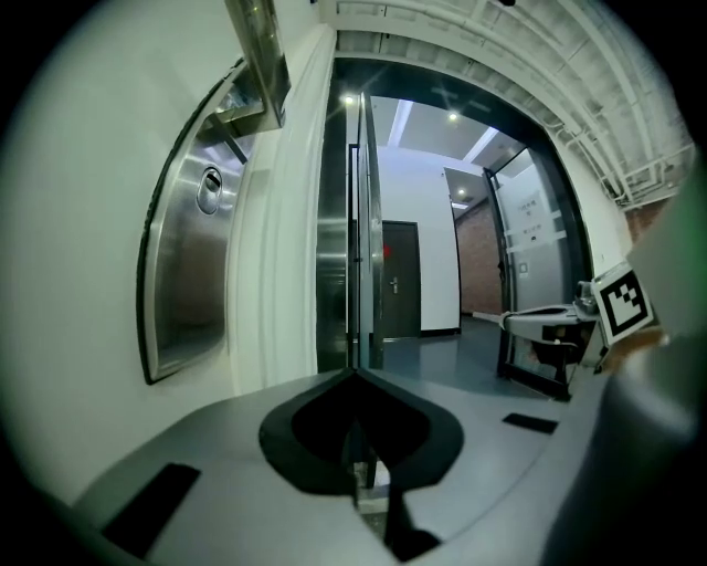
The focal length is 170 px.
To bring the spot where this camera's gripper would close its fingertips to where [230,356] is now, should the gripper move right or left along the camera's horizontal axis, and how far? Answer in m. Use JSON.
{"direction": "left", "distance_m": 0.117}

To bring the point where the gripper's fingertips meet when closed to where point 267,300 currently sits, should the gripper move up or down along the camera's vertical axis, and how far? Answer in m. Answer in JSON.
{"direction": "up", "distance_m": 0.036}

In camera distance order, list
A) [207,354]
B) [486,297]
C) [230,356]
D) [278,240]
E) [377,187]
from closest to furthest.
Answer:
[207,354], [230,356], [278,240], [377,187], [486,297]

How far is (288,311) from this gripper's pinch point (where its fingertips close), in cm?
11.7

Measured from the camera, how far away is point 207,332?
0.333 ft

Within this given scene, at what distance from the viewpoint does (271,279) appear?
0.16m

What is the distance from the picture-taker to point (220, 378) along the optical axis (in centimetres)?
11.0

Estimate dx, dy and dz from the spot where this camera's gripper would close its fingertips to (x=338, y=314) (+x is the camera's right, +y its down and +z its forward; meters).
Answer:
(-0.042, 0.028, 0.317)

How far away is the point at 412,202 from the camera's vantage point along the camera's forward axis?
334.3cm

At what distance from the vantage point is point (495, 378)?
1.25m

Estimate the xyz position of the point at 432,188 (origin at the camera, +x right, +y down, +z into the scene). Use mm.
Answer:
(1907, -2237, 3400)

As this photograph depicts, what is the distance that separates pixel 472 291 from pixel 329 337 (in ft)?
16.92

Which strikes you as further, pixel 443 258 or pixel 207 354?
pixel 443 258

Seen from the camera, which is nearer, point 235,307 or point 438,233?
point 235,307

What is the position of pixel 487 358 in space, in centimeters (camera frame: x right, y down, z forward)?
(179.8, 100.0, 173.2)

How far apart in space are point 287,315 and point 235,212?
0.12m

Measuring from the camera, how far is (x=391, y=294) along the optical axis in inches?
124.77

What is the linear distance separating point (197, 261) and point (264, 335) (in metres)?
0.09

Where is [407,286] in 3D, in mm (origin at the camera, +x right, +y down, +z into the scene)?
(1093, 72, 3186)

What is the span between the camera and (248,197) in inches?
5.41

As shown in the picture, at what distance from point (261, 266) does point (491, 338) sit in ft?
12.05

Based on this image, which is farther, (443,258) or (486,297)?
(486,297)

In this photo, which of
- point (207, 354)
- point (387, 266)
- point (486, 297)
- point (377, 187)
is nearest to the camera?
point (207, 354)

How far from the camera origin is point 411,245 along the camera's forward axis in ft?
10.71

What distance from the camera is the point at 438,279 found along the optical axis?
10.523 feet

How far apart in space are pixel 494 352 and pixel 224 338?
9.752 ft

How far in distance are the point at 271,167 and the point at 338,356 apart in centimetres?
42.2
